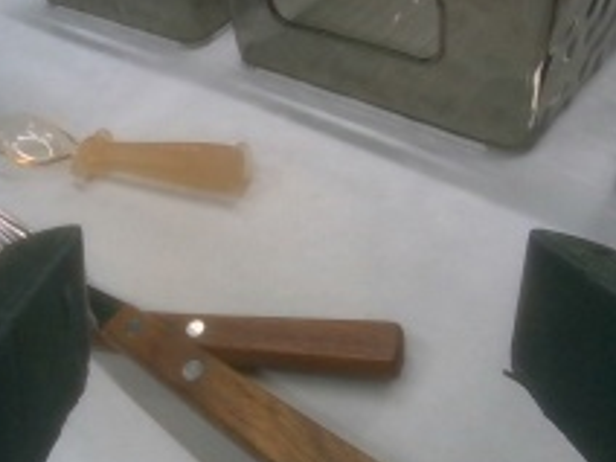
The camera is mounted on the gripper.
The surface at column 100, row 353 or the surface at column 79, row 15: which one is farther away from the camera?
The surface at column 79, row 15.
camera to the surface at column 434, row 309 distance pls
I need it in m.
About 0.203 m.
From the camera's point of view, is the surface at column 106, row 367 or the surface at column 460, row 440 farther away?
The surface at column 106, row 367.
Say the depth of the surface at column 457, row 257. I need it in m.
About 0.216 m.
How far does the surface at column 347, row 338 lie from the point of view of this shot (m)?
About 0.186 m.
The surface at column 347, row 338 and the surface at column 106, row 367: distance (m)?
About 0.079 m.
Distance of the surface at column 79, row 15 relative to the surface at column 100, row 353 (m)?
About 0.256 m.
